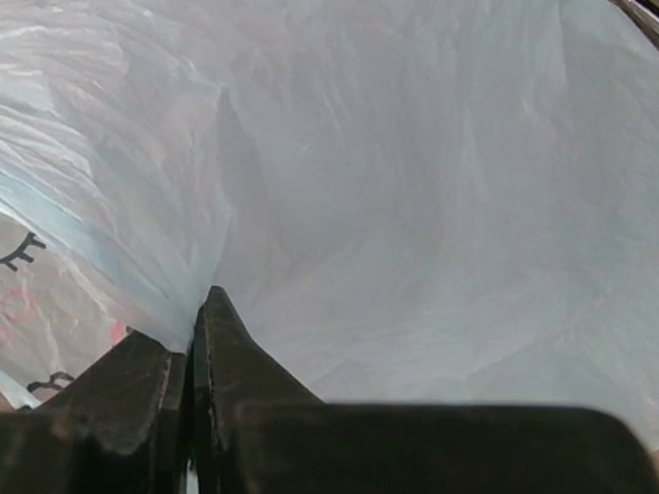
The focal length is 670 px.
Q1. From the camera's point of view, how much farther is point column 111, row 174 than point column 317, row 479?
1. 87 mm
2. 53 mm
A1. 1

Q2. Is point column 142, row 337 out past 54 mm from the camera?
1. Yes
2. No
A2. 1

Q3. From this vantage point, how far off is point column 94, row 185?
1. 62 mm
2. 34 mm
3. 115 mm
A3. 3

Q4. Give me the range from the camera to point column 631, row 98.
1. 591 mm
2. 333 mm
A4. 2

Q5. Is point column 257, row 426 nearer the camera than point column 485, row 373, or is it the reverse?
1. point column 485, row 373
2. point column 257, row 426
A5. 2

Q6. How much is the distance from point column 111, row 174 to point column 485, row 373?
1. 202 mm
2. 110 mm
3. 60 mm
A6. 1

